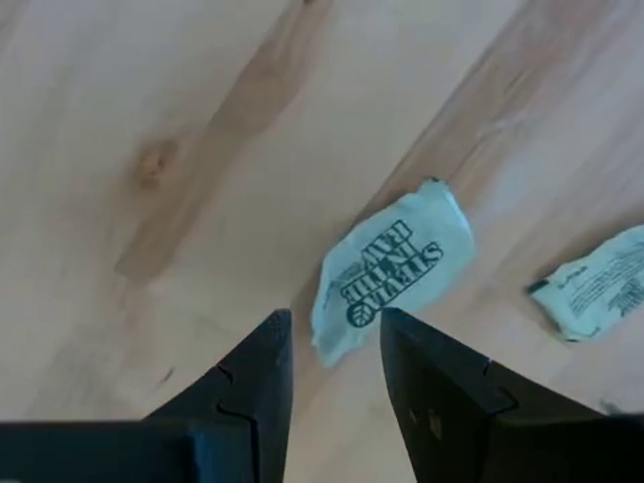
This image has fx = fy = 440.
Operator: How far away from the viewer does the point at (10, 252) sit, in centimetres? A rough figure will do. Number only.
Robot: 10
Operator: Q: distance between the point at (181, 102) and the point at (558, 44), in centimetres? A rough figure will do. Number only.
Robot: 10
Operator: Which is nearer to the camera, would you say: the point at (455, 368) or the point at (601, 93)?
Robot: point at (455, 368)
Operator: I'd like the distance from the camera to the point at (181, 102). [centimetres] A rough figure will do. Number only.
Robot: 10
